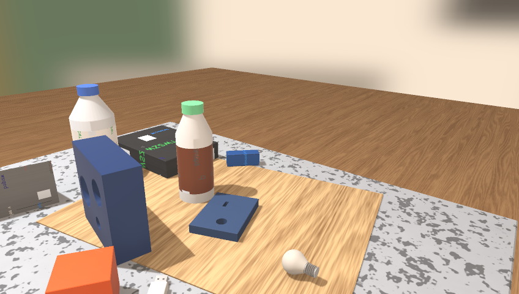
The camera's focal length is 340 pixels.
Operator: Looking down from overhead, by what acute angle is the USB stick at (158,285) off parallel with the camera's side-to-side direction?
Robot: 87°
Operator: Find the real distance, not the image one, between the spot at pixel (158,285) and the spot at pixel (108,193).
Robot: 4.1 inches
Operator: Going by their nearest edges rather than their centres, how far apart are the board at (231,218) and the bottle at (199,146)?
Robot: 0.3 inches
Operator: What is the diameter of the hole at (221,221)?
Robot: 0.6 inches
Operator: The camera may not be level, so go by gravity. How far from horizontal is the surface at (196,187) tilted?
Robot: 90°
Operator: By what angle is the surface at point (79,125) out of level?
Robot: 90°
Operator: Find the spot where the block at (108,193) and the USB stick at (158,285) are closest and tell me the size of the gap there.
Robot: 1.8 inches
